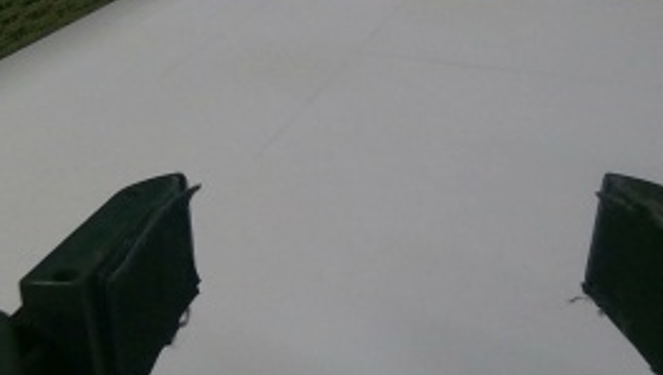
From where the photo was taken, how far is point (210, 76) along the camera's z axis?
1.215ft

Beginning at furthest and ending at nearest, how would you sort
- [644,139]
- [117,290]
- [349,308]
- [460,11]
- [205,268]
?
[460,11] → [644,139] → [205,268] → [349,308] → [117,290]

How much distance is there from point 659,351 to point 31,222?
26.9cm

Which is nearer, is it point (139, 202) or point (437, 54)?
point (139, 202)

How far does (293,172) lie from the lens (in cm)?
27.9

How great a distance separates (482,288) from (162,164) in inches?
7.08

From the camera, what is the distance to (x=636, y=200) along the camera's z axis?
0.279ft

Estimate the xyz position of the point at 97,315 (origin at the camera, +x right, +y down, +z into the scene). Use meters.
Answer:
(-0.030, 0.016, 0.070)

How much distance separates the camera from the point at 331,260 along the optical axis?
0.750 ft

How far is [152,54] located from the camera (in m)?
0.408

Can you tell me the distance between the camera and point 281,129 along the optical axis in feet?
1.018

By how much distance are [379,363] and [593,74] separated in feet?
0.772

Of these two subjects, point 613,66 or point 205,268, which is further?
point 613,66

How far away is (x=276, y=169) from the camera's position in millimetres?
281

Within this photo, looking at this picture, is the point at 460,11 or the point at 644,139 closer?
the point at 644,139

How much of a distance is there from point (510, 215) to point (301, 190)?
98 millimetres

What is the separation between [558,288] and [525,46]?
0.210 meters

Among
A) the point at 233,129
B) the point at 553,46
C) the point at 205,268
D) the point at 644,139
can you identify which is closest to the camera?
the point at 205,268

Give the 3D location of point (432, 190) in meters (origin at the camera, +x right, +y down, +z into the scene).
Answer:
(0.048, 0.001, 0.257)

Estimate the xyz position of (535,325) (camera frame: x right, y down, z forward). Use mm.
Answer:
(73, 49, 193)

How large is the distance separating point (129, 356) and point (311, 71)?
0.302 m

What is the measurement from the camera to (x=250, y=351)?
19.7cm

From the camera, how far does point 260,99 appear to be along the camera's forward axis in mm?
340
